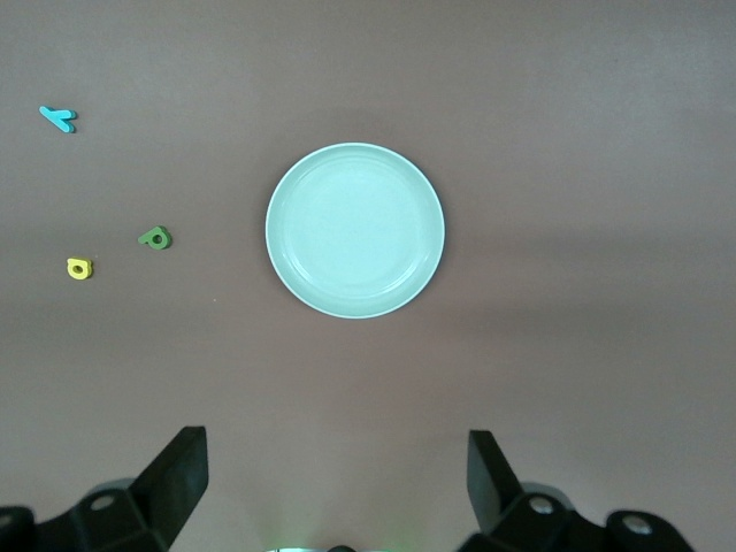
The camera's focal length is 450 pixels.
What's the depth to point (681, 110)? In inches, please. Approximately 18.7 inches.
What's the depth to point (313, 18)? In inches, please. Approximately 17.8 inches.
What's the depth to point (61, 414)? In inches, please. Approximately 23.3 inches.
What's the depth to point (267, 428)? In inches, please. Approximately 23.4 inches.
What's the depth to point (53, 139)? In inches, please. Approximately 19.3 inches.
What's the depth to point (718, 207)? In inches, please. Approximately 19.8 inches.
